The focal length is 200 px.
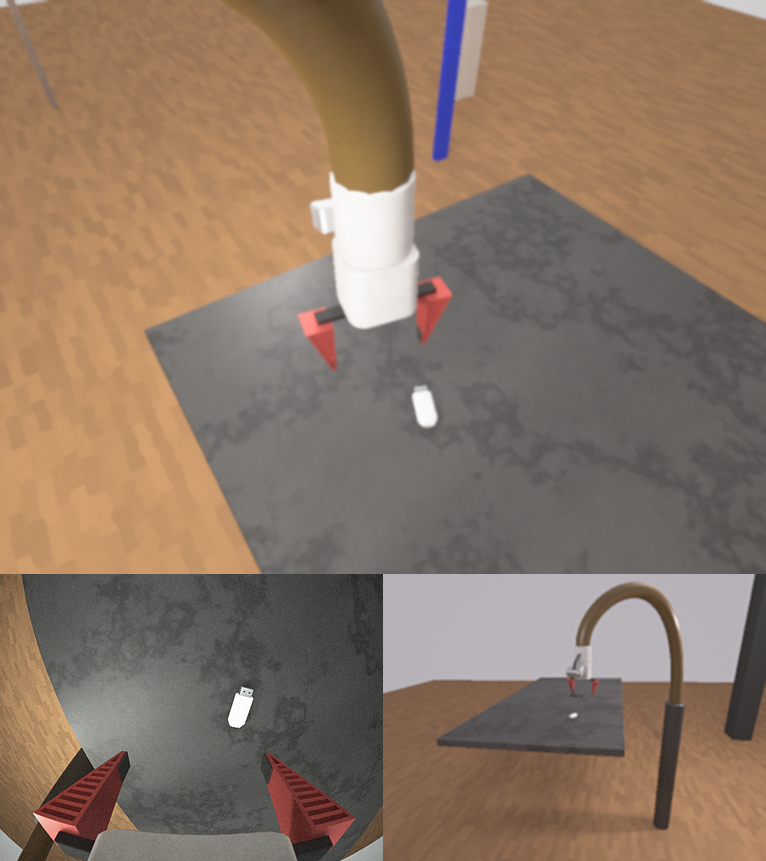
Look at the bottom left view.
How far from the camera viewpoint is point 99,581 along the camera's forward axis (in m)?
0.155

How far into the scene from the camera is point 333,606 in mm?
162

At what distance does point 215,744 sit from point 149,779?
0.110 metres

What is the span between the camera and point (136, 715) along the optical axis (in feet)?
0.733

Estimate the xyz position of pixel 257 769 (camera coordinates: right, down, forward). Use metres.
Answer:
(0.094, 0.075, 0.262)

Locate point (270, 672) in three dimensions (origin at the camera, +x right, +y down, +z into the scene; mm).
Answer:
(88, -50, 201)

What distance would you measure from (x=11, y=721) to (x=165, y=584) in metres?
1.587

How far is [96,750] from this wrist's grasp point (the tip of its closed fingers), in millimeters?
188

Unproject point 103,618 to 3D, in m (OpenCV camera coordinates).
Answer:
(-0.093, -0.105, 0.174)

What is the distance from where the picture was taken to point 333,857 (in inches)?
20.18

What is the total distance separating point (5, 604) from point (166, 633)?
1.384 meters

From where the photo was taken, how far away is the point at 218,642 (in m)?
0.188

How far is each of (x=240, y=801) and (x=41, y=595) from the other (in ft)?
1.337

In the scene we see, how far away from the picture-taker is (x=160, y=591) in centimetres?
16.4

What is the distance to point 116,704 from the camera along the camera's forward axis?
21.7 centimetres

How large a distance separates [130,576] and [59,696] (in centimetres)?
16.8

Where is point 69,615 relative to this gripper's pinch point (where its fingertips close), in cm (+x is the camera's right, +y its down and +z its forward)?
(-13.9, -14.1, 5.2)

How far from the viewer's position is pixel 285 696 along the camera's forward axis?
214 millimetres

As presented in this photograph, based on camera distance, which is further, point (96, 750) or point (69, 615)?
point (96, 750)

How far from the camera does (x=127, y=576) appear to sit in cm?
15.5

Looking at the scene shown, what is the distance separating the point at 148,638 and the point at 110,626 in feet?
0.145
